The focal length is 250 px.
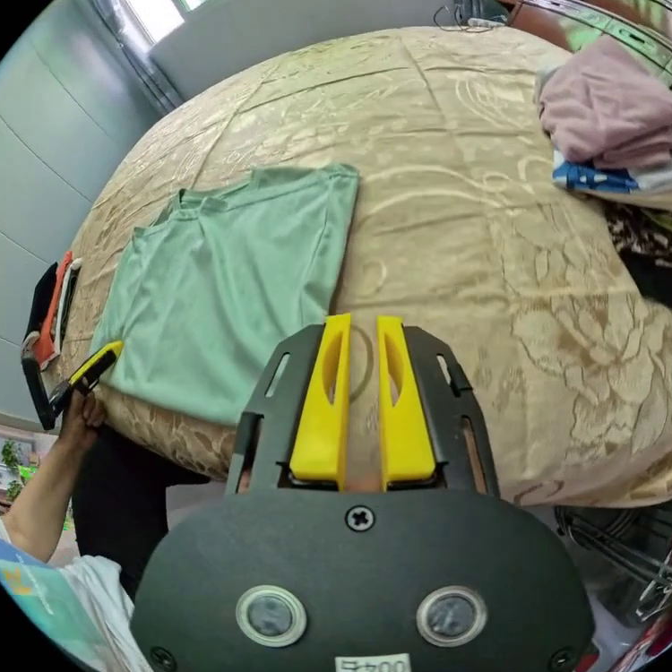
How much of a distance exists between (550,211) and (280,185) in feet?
1.411

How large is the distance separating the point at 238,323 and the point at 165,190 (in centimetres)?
61.5

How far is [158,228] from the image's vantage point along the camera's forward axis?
1.581ft

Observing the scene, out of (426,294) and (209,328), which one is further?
(209,328)

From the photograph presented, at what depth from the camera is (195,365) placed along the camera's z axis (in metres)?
0.319

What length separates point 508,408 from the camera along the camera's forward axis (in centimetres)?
19.4

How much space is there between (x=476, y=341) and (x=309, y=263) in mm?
202

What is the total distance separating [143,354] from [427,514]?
0.473m

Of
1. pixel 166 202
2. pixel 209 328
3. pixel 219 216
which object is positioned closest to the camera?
pixel 209 328

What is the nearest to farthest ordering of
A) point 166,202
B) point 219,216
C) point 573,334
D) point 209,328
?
point 573,334 → point 209,328 → point 219,216 → point 166,202

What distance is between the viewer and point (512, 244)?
0.790 feet

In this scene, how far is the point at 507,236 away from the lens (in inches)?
9.64

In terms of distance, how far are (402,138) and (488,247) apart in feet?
0.906

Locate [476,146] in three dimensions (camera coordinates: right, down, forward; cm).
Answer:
(22.9, -32.4, 30.6)

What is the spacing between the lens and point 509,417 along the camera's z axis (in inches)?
7.53

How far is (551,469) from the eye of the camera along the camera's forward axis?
165mm

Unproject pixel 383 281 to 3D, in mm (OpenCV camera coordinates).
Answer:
(53, -63, 280)

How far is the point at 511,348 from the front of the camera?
8.24 inches

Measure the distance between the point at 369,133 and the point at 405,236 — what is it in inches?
10.64

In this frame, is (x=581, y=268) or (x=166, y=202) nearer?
(x=581, y=268)

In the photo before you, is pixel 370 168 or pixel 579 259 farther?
pixel 370 168

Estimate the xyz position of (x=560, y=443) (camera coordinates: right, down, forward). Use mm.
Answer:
(213, 108, 165)

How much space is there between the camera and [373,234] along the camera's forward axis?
306 millimetres
